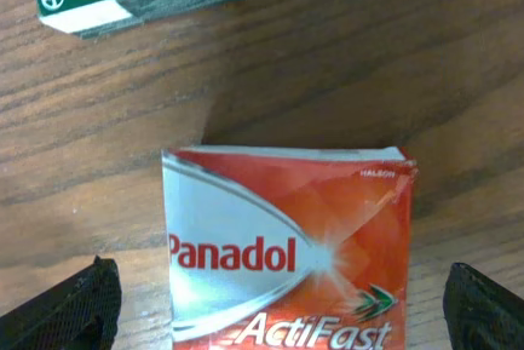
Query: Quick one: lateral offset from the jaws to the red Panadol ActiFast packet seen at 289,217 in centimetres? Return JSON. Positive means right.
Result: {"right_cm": 0.2}
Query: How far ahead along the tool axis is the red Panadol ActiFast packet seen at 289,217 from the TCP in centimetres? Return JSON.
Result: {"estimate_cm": 1.5}
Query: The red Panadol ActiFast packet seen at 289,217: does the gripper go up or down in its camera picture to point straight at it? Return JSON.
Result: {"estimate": "up"}
